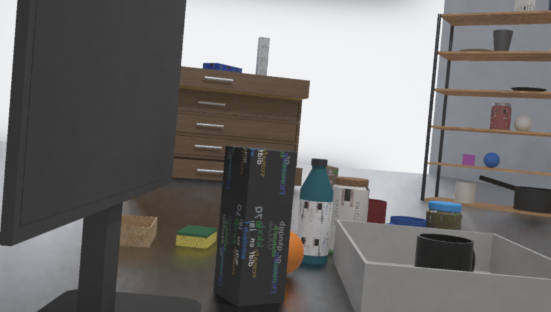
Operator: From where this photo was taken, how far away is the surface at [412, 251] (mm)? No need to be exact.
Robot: 1132 mm
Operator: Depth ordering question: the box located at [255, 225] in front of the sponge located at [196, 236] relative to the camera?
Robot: yes
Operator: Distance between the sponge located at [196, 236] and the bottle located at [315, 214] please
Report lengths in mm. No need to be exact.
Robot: 232 mm
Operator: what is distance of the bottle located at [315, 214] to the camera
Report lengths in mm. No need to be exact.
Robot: 1072 mm
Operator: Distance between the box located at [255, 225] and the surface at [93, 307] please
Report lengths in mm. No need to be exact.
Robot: 233 mm
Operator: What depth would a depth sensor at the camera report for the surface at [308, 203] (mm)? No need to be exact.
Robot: 1075 mm
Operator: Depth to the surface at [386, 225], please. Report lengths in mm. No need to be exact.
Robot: 1131 mm
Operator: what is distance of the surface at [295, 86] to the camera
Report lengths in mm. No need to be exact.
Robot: 2678 mm
